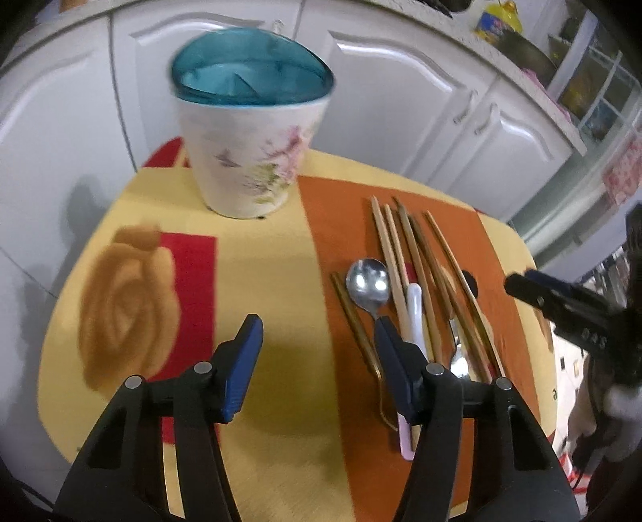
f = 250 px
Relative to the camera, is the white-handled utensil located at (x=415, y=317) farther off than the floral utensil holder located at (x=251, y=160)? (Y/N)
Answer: Y
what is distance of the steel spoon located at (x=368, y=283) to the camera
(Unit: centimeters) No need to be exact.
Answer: 18 cm
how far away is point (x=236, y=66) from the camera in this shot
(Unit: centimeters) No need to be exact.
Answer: 15 cm
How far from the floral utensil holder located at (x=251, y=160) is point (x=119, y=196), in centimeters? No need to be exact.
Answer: 16 cm
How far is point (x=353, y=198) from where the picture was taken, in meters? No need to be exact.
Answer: 0.25 m
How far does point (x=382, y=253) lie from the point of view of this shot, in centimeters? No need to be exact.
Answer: 22 cm
